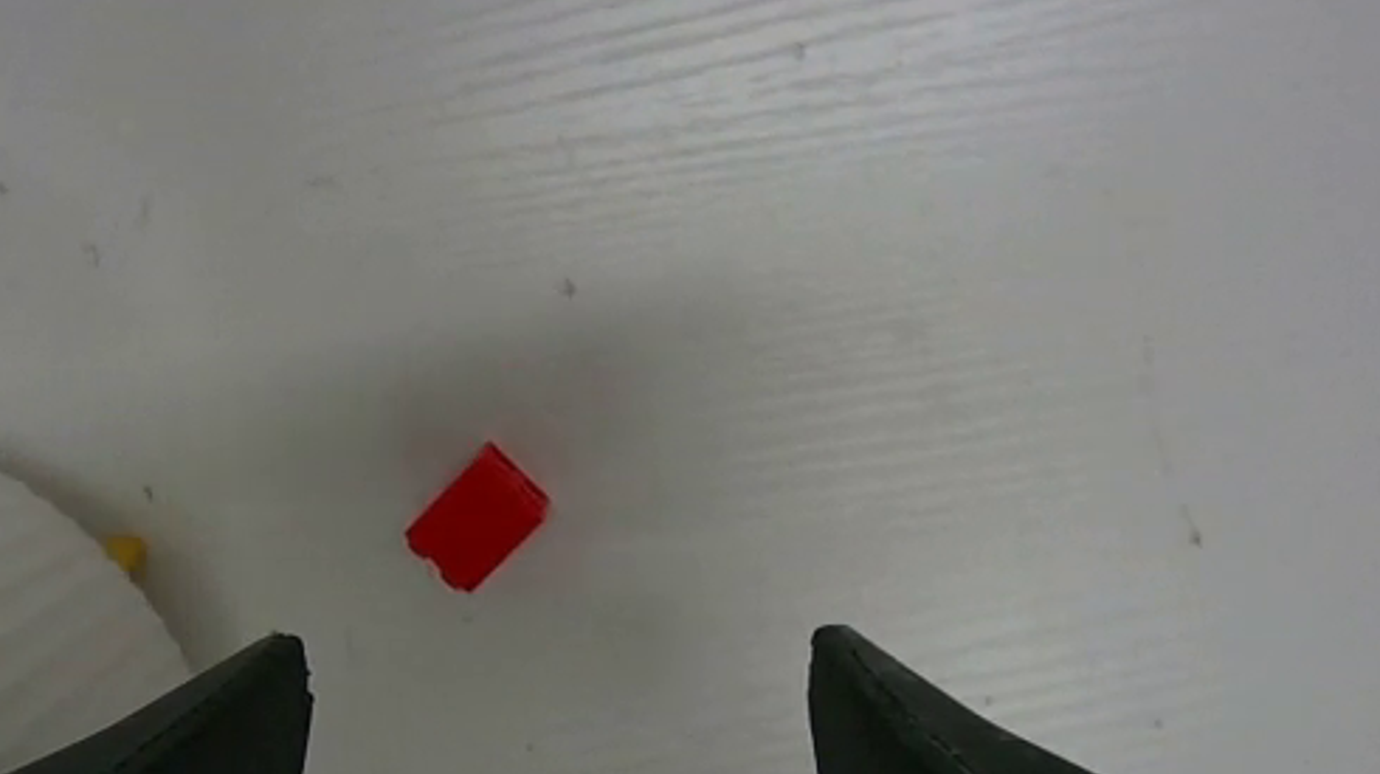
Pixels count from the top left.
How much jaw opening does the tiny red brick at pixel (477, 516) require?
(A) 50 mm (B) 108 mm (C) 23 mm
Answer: (C) 23 mm
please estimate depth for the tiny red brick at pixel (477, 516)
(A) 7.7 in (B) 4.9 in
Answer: (A) 7.7 in
